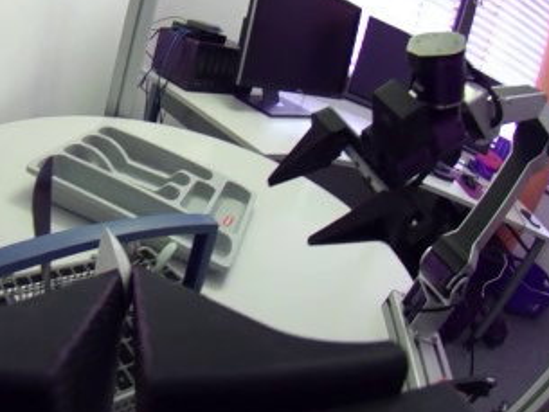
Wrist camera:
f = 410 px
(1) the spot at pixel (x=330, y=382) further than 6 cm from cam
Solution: No.
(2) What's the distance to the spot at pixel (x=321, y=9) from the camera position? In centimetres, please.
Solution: 149.2 cm.
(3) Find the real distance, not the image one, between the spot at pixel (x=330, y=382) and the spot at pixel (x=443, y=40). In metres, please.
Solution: 0.383 m.
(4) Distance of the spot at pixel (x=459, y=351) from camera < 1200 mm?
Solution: No.
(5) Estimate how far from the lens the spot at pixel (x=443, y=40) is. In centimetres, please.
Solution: 34.6 cm.
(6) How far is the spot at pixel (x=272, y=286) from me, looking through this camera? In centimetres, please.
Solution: 64.2 cm.
